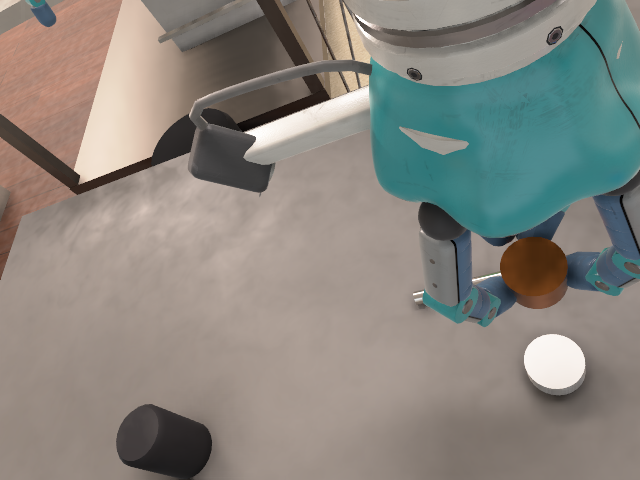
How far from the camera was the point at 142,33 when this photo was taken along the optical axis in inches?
77.32

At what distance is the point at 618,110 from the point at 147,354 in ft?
1.44

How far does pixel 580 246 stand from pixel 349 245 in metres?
0.17

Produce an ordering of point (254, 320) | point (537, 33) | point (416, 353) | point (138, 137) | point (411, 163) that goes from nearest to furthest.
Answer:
point (537, 33)
point (411, 163)
point (416, 353)
point (254, 320)
point (138, 137)

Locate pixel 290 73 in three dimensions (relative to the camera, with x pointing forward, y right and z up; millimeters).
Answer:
(148, -8, 47)

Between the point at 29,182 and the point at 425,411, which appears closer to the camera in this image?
the point at 425,411

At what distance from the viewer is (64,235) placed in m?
0.63

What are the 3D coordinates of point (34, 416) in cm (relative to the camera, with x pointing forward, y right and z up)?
(49.7, -26.9, -16.6)

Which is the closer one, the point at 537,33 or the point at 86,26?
the point at 537,33

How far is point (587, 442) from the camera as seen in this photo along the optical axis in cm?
30.3

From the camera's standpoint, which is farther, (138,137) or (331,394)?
(138,137)

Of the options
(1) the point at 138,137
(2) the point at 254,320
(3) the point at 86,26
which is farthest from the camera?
(3) the point at 86,26

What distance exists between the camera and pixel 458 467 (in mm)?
325

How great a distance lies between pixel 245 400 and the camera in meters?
0.41

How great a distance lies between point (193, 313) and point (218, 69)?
129.8cm

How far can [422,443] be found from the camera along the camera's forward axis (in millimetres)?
340

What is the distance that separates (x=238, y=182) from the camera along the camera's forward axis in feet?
0.56

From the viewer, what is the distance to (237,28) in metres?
1.69

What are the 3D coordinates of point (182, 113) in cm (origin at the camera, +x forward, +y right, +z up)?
(157.8, -41.2, 37.9)

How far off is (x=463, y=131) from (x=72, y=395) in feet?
1.57

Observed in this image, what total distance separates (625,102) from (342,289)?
0.31m

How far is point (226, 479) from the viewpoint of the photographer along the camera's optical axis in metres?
0.38

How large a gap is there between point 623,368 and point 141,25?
209.3 cm
